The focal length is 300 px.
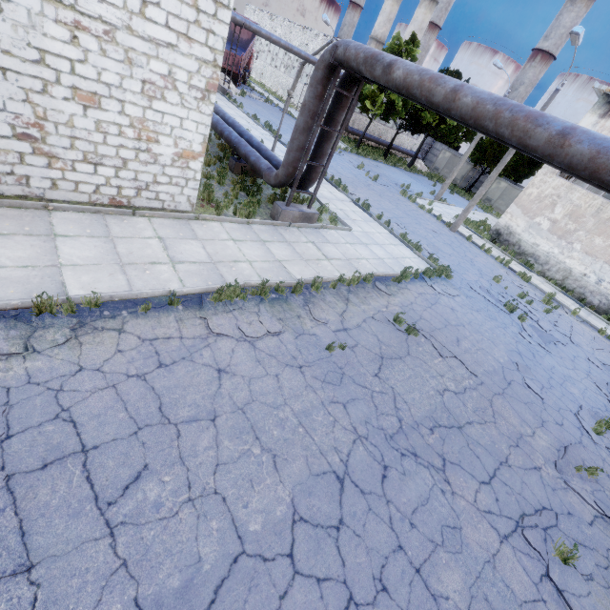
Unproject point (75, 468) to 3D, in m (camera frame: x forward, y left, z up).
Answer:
(3.55, 2.67, -1.90)

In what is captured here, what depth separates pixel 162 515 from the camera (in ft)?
11.6

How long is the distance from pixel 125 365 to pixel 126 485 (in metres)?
1.76

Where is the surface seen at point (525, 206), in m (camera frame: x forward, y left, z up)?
(21.19, -15.33, 6.85)

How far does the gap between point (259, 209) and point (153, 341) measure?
7.26 metres

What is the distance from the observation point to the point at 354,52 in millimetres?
7629

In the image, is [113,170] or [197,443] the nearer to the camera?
[197,443]

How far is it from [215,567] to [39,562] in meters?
1.68

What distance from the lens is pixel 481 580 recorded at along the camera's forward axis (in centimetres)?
437

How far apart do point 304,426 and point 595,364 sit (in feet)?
45.5

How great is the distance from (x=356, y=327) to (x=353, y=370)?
155cm

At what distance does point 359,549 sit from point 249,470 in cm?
179

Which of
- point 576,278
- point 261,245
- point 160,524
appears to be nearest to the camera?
point 160,524

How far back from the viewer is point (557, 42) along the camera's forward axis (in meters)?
69.2

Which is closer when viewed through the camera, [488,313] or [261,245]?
[261,245]

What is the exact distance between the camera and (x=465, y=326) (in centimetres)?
1045

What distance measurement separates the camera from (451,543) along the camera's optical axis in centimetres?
460

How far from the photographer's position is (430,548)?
4.43m

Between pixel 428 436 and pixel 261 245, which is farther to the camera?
pixel 261 245

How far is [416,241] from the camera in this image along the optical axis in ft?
51.8

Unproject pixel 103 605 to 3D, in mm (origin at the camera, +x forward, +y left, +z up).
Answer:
(2871, 1898, -2831)

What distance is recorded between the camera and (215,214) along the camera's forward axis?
9484mm

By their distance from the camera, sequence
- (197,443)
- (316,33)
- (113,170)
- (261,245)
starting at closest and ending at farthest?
(197,443) → (113,170) → (261,245) → (316,33)
